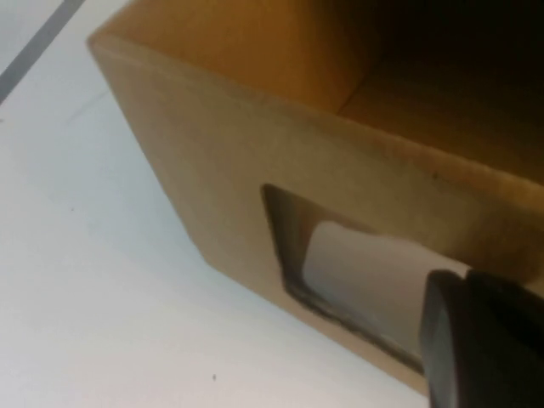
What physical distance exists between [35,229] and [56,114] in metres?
0.152

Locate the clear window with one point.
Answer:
[340,256]

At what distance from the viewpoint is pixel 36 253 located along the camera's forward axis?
0.472 m

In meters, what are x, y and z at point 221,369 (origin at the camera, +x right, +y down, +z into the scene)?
(-0.032, 0.115, 0.382)

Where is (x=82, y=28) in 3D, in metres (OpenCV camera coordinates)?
(-0.231, -0.237, 0.656)

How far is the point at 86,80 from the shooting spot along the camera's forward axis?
597 mm

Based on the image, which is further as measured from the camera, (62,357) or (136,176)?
(136,176)

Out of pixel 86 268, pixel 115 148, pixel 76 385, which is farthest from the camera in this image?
pixel 115 148

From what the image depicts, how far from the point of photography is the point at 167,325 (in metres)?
0.409

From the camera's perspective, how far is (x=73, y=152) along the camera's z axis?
0.535 meters

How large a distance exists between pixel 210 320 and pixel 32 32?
19.07 inches

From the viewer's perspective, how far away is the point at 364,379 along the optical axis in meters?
0.361

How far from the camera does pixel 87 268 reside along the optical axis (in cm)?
45.3

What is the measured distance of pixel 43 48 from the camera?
64.3cm

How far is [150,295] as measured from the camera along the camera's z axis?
0.427m

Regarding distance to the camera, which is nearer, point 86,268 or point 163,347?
point 163,347

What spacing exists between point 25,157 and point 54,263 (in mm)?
145

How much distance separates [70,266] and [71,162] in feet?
0.405
